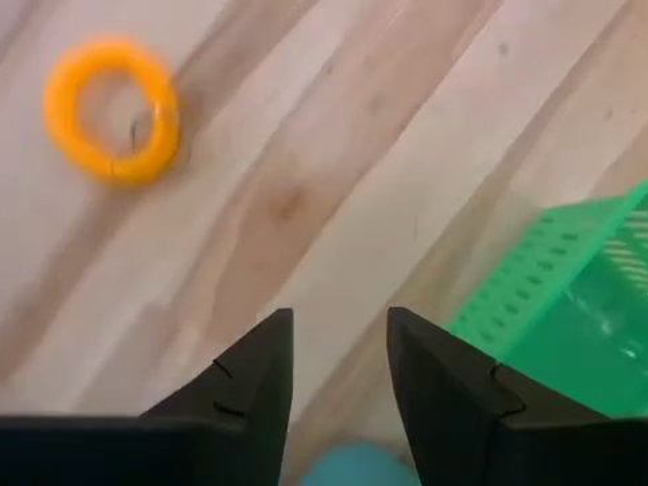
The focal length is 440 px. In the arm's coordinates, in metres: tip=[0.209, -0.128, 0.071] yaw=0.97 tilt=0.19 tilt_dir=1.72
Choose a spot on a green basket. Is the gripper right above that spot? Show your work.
Green basket: at (598, 311)
Going straight down, the gripper lands at: (300, 248)
Gap right in the image ≈ 0.154 m
Gap up in the image ≈ -0.039 m
Image right, in the arm's axes = (cos(yaw), sin(yaw)) = (cos(0.97), sin(0.97)) = (0.565, 0.825)
Image up, in the arm's axes = (-sin(yaw), cos(yaw)) = (-0.825, 0.565)
Move = gap right × image right + gap up × image up = 0.154 × (0.565, 0.825) + (-0.039) × (-0.825, 0.565) = (0.119, 0.105) m
Target = tip + move = (0.209, -0.128) + (0.119, 0.105) = (0.328, -0.023) m
Distance to move = √(0.119² + 0.105²) = 0.159 m
Lined up (within 0.02 m)? 0.159 ≥ 0.02, so no
